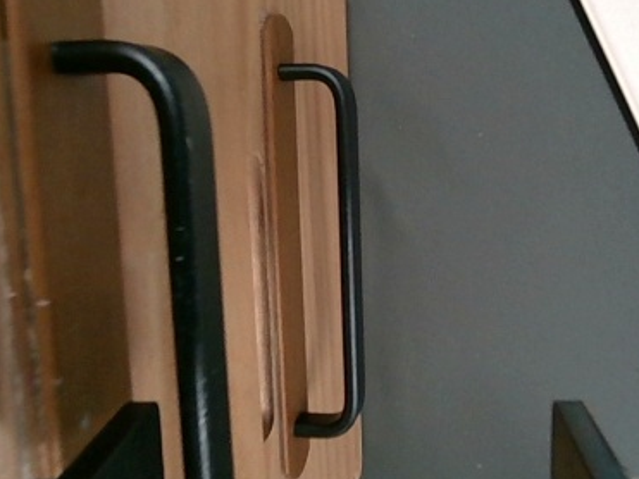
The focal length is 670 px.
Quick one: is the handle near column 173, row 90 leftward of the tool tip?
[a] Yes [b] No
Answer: [a] Yes
